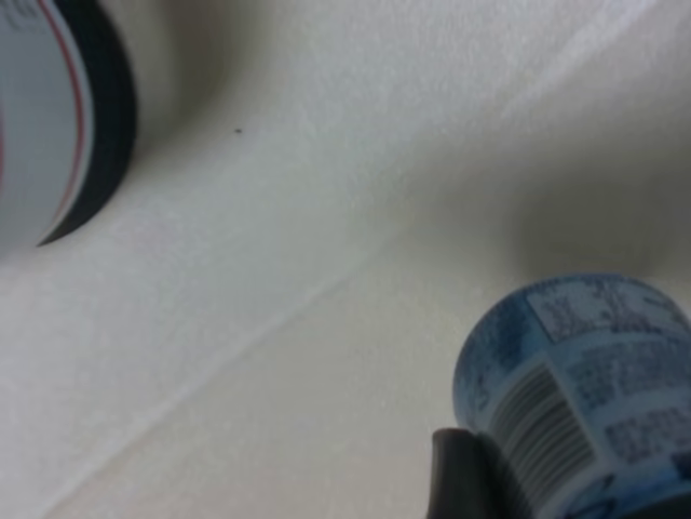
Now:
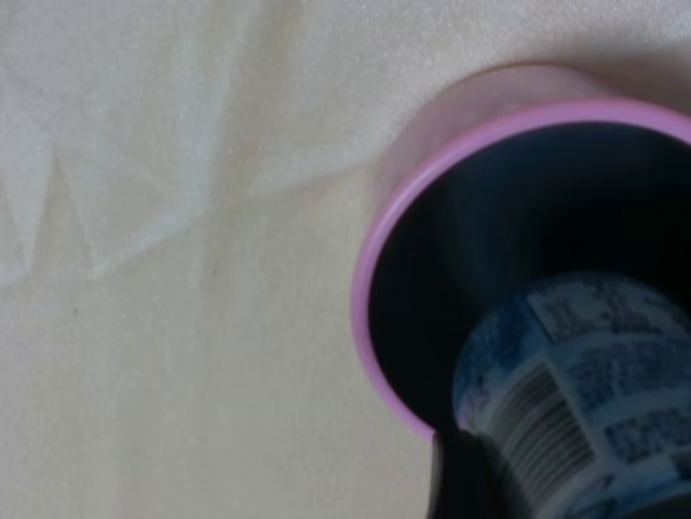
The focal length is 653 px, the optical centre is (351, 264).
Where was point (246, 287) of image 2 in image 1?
out of view
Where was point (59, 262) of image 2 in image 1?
out of view
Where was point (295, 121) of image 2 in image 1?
out of view
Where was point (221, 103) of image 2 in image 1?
out of view
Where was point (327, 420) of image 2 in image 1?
out of view
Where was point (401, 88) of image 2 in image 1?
out of view
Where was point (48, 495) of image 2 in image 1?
out of view
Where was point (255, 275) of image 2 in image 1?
out of view
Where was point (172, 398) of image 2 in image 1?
out of view
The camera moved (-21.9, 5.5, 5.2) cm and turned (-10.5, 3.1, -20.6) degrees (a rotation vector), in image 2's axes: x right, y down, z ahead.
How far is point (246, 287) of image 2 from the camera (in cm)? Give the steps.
In image 1: out of view, so can't triangulate
Depth ≈ 20.5 cm
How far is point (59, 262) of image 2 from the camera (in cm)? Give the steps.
In image 1: out of view, so can't triangulate
Depth ≈ 20.5 cm
